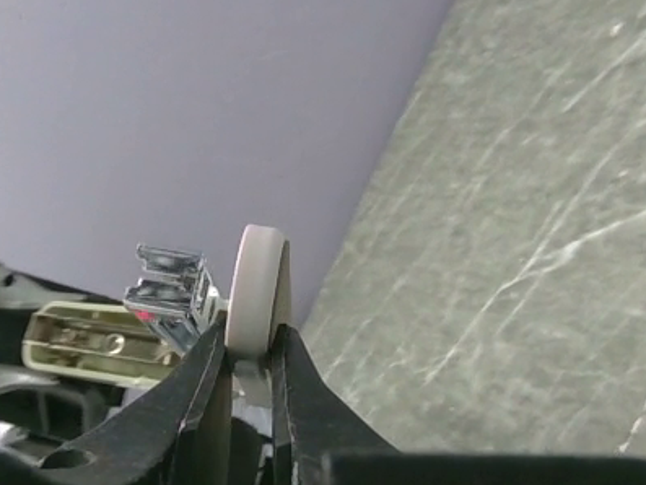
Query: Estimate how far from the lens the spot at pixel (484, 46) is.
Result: Approx. 68.9cm.
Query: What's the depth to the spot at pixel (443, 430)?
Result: Approx. 49.9cm.
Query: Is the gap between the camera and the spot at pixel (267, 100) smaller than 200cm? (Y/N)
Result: Y.
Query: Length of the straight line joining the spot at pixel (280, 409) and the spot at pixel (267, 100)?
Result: Approx. 74.3cm.
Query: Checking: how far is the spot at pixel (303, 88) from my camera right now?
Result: Approx. 81.4cm.
